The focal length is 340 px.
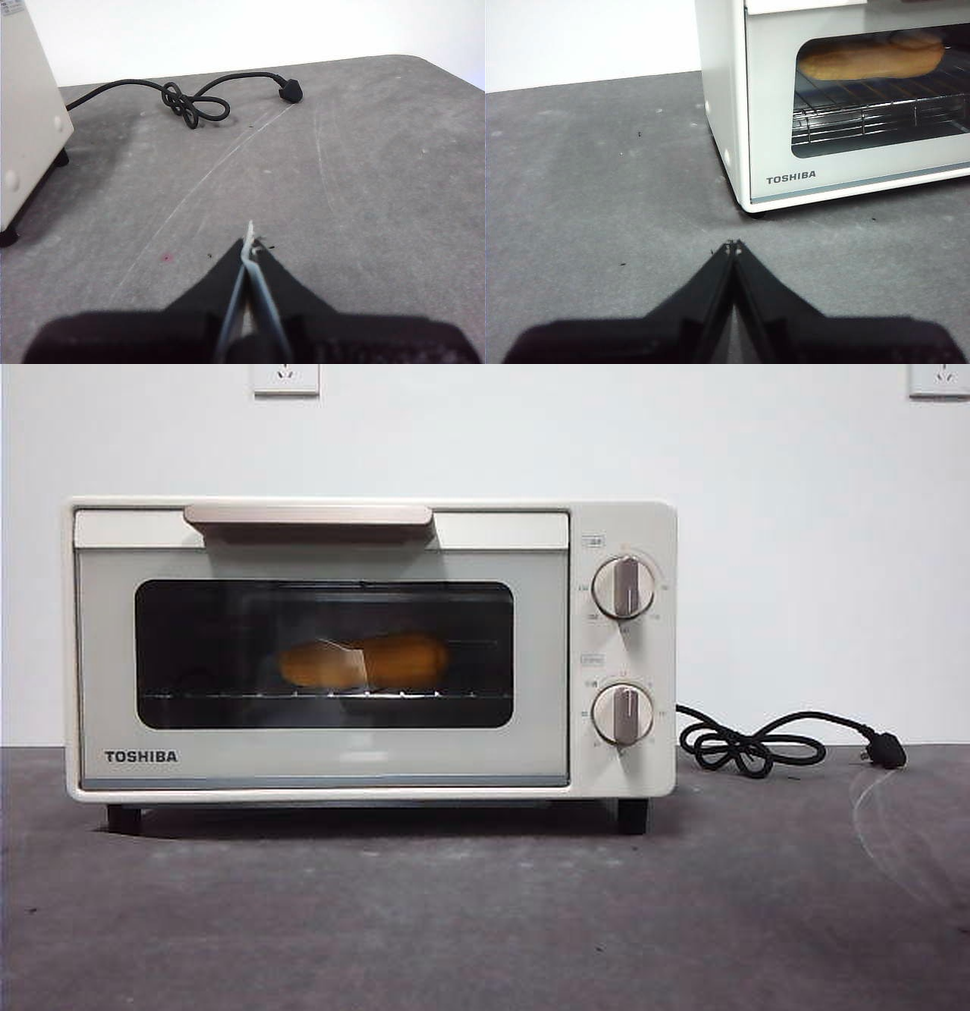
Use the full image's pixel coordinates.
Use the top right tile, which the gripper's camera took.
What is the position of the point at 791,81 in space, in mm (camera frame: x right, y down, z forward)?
(39, -68, 232)

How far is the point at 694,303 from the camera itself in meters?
0.08

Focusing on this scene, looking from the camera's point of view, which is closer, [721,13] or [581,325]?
[581,325]

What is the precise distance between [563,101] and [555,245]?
37.9cm

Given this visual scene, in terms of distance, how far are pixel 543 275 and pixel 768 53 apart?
238mm

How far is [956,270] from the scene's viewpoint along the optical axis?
254 mm

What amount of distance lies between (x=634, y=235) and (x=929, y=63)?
0.938 feet

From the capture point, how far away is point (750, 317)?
8.8cm

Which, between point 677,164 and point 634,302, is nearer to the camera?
point 634,302

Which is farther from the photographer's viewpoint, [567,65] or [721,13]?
[567,65]

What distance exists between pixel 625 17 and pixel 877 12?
0.54 m

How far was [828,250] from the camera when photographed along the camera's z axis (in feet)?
0.91

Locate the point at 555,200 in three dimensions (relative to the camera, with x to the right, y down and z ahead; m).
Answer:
(-0.182, 0.019, 0.355)

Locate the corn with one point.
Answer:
[871,58]

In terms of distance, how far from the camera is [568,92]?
2.077ft

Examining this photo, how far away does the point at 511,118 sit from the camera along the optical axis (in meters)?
0.55

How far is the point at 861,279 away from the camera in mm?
253

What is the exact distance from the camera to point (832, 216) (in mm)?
310
